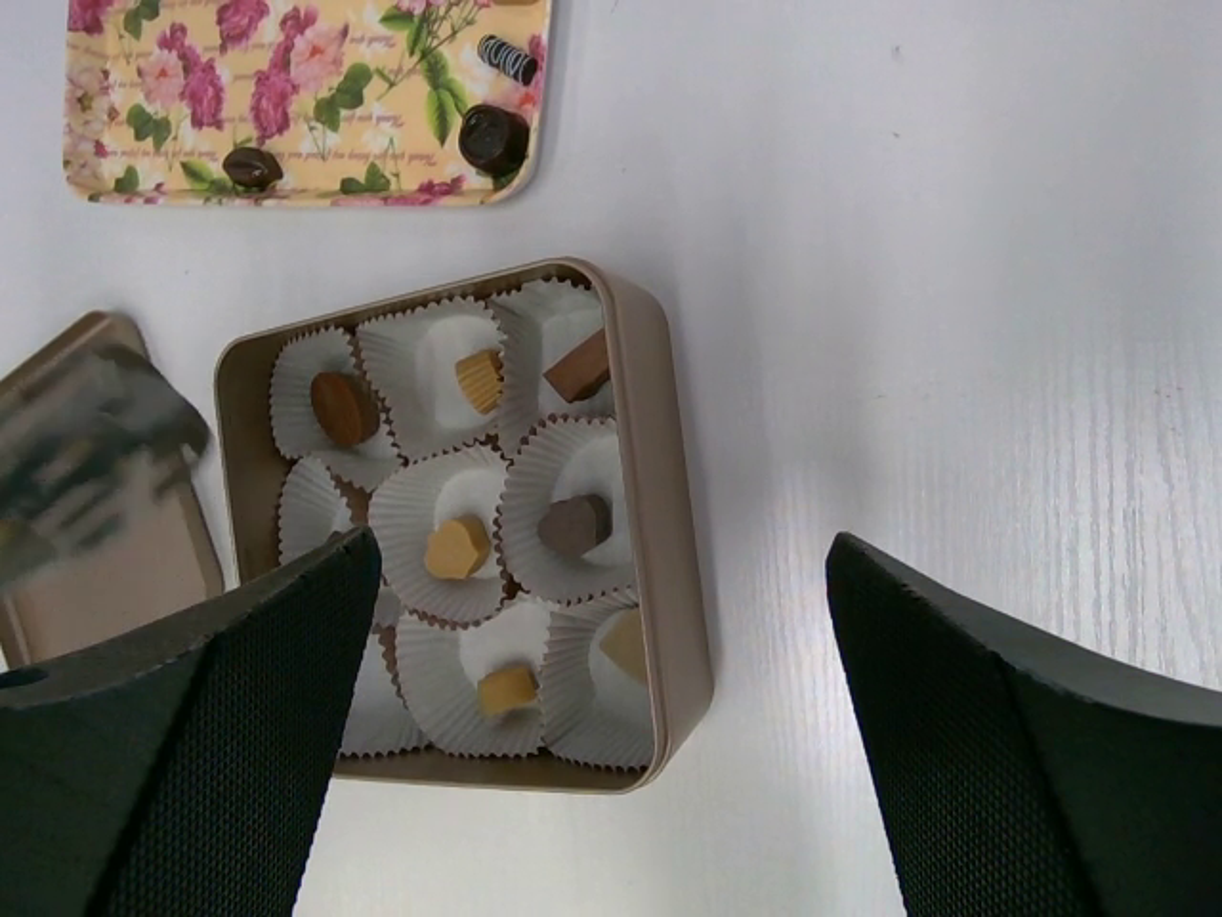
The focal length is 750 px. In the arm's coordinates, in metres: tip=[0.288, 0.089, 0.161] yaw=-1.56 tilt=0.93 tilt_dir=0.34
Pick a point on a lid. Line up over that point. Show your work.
Lid: pixel (159, 568)
Where the gripper would land: (762, 502)
Gap right in the image: about -0.337 m
Gap up in the image: about -0.048 m
Image right, in the arm's axes = (cos(yaw), sin(yaw)) = (cos(-1.56), sin(-1.56)) = (0.011, -1.000)
Image up, in the arm's axes = (-sin(yaw), cos(yaw)) = (1.000, 0.011)
Move = gap right * image right + gap up * image up = -0.337 * (0.011, -1.000) + (-0.048) * (1.000, 0.011) = (-0.052, 0.336) m
New position = tip + move = (0.288, 0.089) + (-0.052, 0.336) = (0.236, 0.425) m
Distance to move = sqrt((-0.052)^2 + 0.336^2) = 0.340 m
Already lined up (within 0.02 m)? 0.340 >= 0.02, so no
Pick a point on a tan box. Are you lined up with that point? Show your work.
Tan box: pixel (638, 335)
Where the gripper would land: (762, 502)
Gap right in the image: about -0.036 m
Gap up in the image: about 0.059 m
Image right, in the arm's axes = (cos(yaw), sin(yaw)) = (cos(-1.56), sin(-1.56)) = (0.011, -1.000)
Image up, in the arm's axes = (-sin(yaw), cos(yaw)) = (1.000, 0.011)
Move = gap right * image right + gap up * image up = -0.036 * (0.011, -1.000) + 0.059 * (1.000, 0.011) = (0.059, 0.037) m
New position = tip + move = (0.288, 0.089) + (0.059, 0.037) = (0.347, 0.126) m
Distance to move = sqrt(0.059^2 + 0.037^2) = 0.070 m
Lined up (within 0.02 m)? 0.070 >= 0.02, so no
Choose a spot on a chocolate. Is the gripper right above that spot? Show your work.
Chocolate: pixel (493, 138)
Where the gripper would land: (762, 502)
Gap right in the image: about -0.105 m
Gap up in the image: about 0.145 m
Image right, in the arm's axes = (cos(yaw), sin(yaw)) = (cos(-1.56), sin(-1.56)) = (0.011, -1.000)
Image up, in the arm's axes = (-sin(yaw), cos(yaw)) = (1.000, 0.011)
Move = gap right * image right + gap up * image up = -0.105 * (0.011, -1.000) + 0.145 * (1.000, 0.011) = (0.144, 0.107) m
New position = tip + move = (0.288, 0.089) + (0.144, 0.107) = (0.432, 0.196) m
Distance to move = sqrt(0.144^2 + 0.107^2) = 0.179 m
Lined up (within 0.02 m)? 0.179 >= 0.02, so no
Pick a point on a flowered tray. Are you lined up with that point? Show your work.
Flowered tray: pixel (354, 90)
Where the gripper would land: (762, 502)
Gap right in the image: about -0.187 m
Gap up in the image: about 0.185 m
Image right, in the arm's axes = (cos(yaw), sin(yaw)) = (cos(-1.56), sin(-1.56)) = (0.011, -1.000)
Image up, in the arm's axes = (-sin(yaw), cos(yaw)) = (1.000, 0.011)
Move = gap right * image right + gap up * image up = -0.187 * (0.011, -1.000) + 0.185 * (1.000, 0.011) = (0.183, 0.189) m
New position = tip + move = (0.288, 0.089) + (0.183, 0.189) = (0.471, 0.278) m
Distance to move = sqrt(0.183^2 + 0.189^2) = 0.263 m
Lined up (within 0.02 m)? 0.263 >= 0.02, so no
